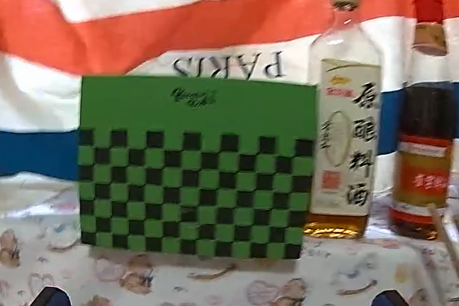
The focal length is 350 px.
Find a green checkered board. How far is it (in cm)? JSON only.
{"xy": [189, 191], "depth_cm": 25.3}
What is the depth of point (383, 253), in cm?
28.8
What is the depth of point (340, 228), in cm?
31.7
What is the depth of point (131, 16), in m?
0.295
